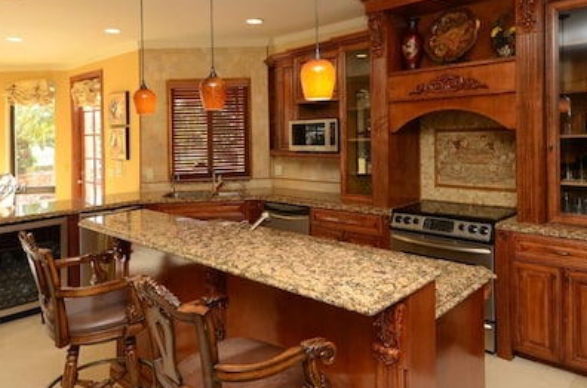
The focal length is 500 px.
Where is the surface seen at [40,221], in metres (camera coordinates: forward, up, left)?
(4.36, -0.23, 2.17)

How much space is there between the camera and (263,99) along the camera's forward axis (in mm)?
5851

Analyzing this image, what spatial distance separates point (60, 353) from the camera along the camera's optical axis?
373 cm

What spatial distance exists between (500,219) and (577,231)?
503 millimetres

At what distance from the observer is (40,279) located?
231 centimetres

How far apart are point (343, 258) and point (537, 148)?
6.57 feet

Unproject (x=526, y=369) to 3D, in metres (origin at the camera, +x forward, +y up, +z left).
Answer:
(3.21, -1.15, -1.53)

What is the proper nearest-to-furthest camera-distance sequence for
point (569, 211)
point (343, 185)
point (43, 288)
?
1. point (43, 288)
2. point (569, 211)
3. point (343, 185)

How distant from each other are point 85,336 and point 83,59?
582cm

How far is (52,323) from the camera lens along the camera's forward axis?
88.8 inches

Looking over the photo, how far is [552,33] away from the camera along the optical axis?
320cm

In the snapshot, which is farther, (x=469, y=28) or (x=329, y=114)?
(x=329, y=114)

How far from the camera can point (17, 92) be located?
7621 millimetres

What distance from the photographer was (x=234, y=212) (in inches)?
207

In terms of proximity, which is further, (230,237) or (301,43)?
(301,43)

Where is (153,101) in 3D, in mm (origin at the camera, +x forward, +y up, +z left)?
(3318, 613, 921)

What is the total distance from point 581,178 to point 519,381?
1.39m

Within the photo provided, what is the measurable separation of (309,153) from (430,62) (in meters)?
1.55

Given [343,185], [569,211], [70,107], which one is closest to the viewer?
[569,211]

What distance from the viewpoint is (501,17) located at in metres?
3.67

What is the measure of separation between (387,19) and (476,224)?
1837mm

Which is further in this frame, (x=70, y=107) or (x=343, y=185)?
(x=70, y=107)

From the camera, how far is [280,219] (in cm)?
501
